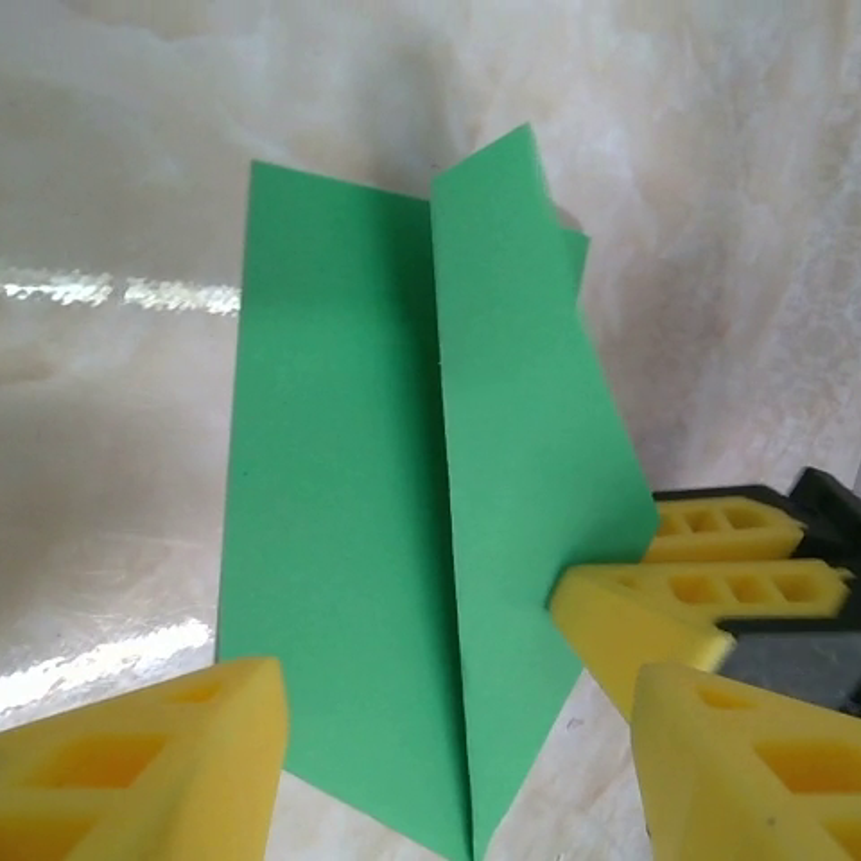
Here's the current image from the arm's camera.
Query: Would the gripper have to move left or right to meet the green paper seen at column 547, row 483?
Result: For the green paper seen at column 547, row 483, it's right.
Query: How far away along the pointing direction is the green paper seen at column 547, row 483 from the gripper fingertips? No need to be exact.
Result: Still 5 centimetres.
